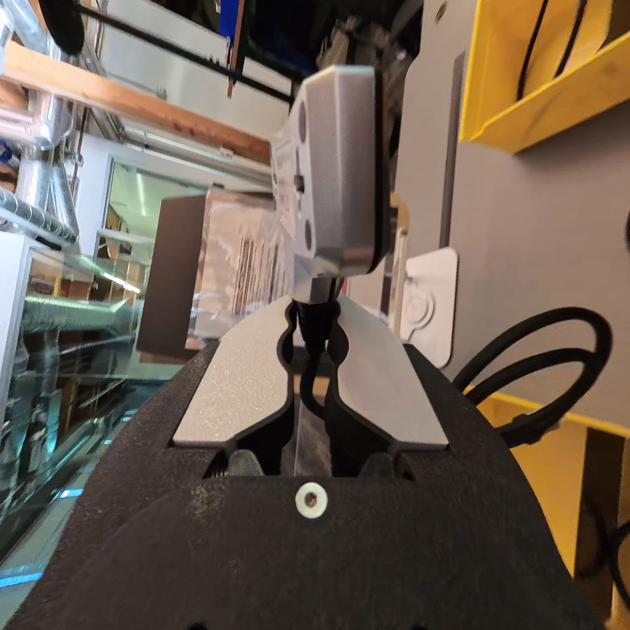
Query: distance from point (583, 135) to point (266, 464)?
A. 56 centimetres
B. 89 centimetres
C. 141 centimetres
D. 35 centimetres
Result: A
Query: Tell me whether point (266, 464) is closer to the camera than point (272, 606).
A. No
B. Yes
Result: A
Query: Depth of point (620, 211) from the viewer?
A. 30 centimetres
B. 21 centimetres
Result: A
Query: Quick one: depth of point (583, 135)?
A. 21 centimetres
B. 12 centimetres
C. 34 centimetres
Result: C
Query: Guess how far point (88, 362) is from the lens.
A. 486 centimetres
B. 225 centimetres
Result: A
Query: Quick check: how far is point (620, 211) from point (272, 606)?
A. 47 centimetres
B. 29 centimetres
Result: A
